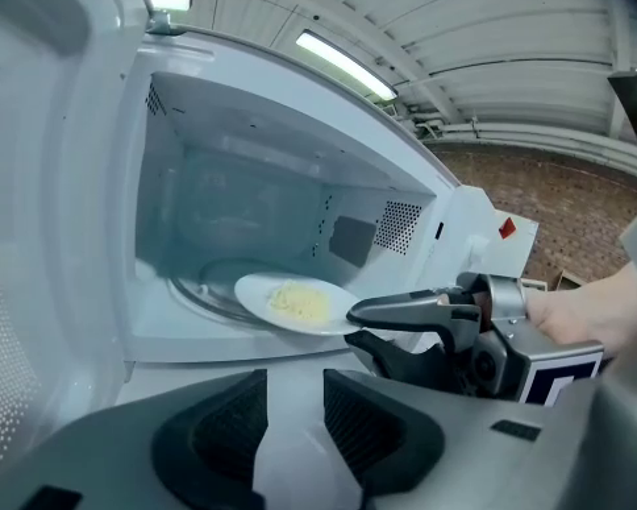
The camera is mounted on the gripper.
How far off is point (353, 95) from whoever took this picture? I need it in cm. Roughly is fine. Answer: 13
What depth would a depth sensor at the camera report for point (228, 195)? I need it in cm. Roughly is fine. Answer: 33
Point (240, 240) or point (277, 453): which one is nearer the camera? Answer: point (277, 453)
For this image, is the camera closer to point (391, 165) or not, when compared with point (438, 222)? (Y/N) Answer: Y
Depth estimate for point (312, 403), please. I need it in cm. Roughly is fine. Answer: 16
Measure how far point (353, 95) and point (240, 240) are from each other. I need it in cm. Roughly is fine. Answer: 31
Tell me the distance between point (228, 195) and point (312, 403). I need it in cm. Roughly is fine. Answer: 34
